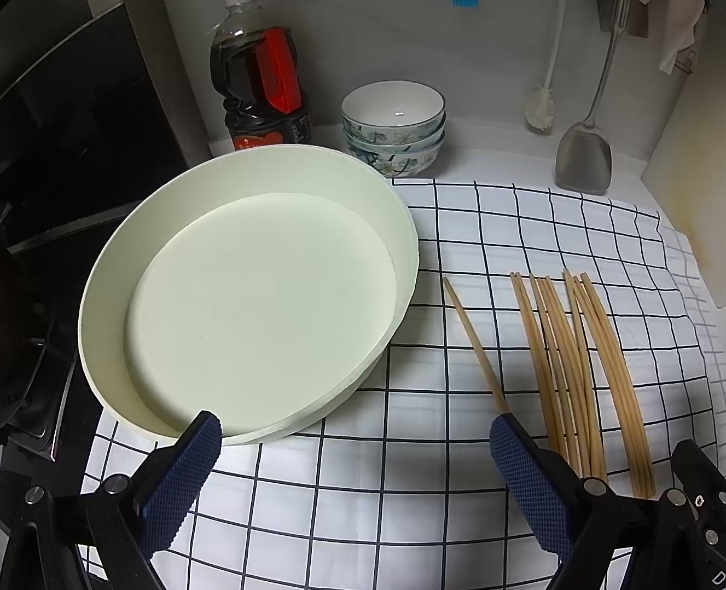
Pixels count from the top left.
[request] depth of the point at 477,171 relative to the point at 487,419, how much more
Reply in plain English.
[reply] Something like 17.7 cm.
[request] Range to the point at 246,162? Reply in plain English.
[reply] About 32.3 cm from the camera.
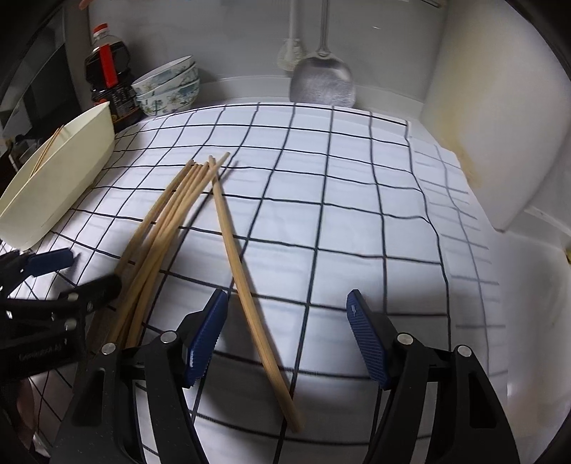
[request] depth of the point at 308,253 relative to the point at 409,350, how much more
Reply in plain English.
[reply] Something like 7.8 cm.
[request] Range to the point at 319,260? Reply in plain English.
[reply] About 13.9 cm from the camera.
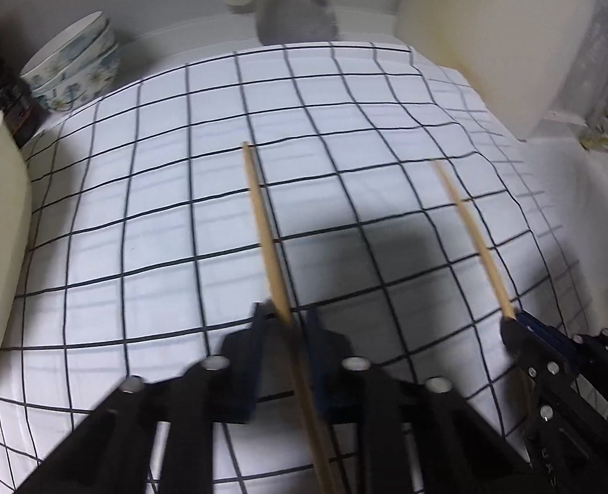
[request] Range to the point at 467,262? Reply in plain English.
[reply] About 14.9 cm from the camera.
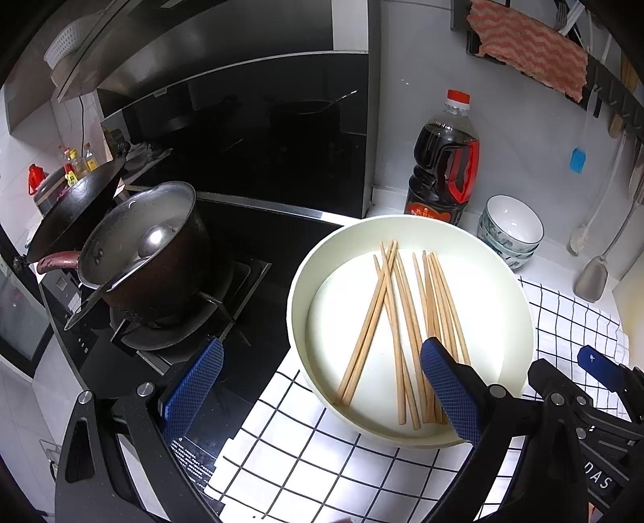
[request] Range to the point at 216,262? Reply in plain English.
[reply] About 33.2 cm from the camera.
